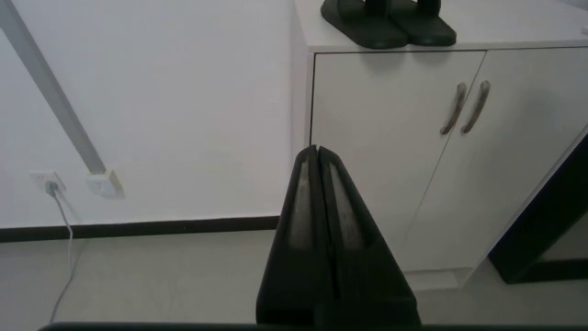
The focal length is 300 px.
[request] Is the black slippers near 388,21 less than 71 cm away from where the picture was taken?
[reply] yes
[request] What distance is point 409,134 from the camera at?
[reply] approx. 44.4 cm
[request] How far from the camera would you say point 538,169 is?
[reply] approx. 52.5 cm
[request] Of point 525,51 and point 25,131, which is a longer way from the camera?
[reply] point 25,131
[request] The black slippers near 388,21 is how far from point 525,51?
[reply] approx. 18.0 cm
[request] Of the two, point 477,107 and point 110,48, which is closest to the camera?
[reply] point 477,107
